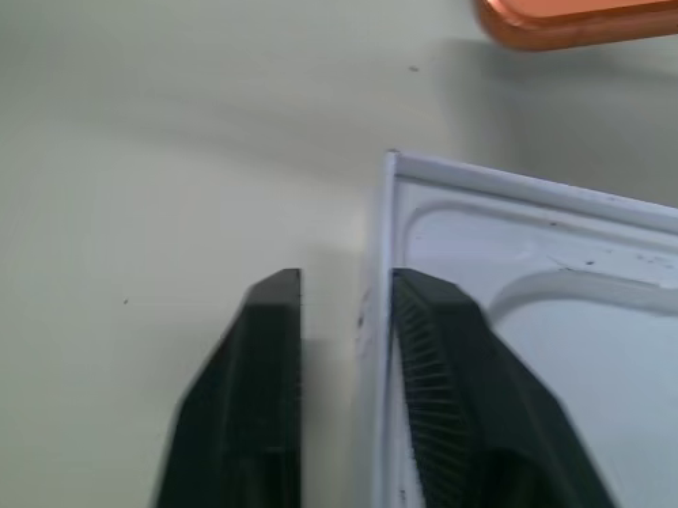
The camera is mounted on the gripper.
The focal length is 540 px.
Seen from the camera, the spot at pixel (x=563, y=211) lies at a depth of 12.0 centimetres.
Seen from the camera, the spot at pixel (x=400, y=74) lies at a depth of 16.7 centimetres.
Seen from the camera, the spot at pixel (x=374, y=338) lies at a depth of 9.7 centimetres.
Seen from the camera, the spot at pixel (x=556, y=238) lies at a depth of 11.8 centimetres.
Seen from the camera, the spot at pixel (x=544, y=198) lies at a depth of 11.9 centimetres.
Seen from the camera, the spot at pixel (x=390, y=333) lies at a depth of 9.4 centimetres.
The depth of the spot at pixel (x=431, y=72) is 17.0 centimetres.
A straight line from the spot at pixel (x=400, y=74) to the spot at pixel (x=544, y=198) would be 7.0 centimetres long.
